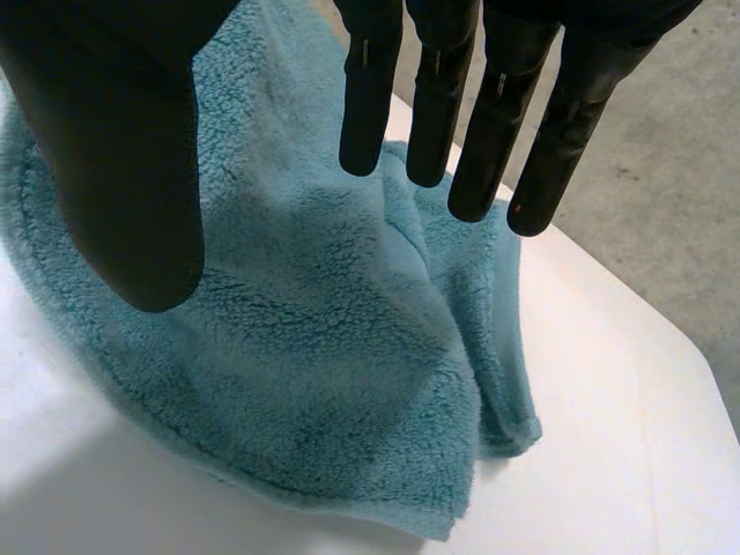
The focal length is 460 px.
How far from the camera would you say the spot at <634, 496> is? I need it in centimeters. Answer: That's 26.9 cm.
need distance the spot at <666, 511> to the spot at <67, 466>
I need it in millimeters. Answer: Around 321 mm, point to point.
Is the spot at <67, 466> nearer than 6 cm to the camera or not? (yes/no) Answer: No.
